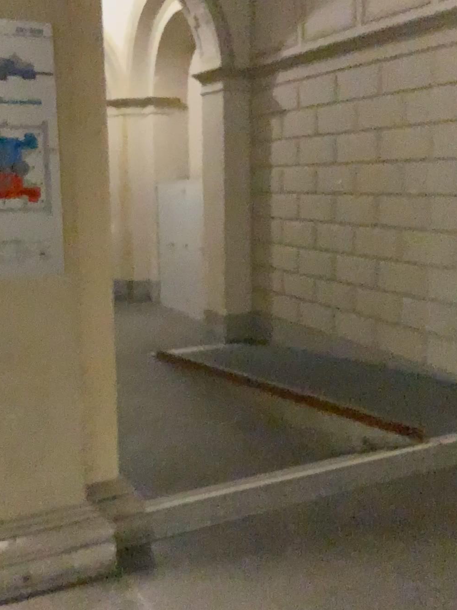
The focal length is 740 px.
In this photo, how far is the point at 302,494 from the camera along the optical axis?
3576 mm

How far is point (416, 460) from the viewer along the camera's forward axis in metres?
3.93

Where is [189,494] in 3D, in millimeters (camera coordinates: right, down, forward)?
(-180, 861, 3415)

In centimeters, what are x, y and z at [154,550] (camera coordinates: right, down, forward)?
(-30, 100, 307)

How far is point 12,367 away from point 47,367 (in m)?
0.13

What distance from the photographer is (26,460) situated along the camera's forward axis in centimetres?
286

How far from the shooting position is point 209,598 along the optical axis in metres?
2.75

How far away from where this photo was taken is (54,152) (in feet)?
9.03

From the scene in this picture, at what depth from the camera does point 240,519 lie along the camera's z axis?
334 cm

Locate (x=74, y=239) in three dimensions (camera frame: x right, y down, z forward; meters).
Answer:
(-0.61, -0.26, 2.92)

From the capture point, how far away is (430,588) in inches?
110

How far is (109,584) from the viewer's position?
9.38 feet

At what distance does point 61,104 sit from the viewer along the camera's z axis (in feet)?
9.20
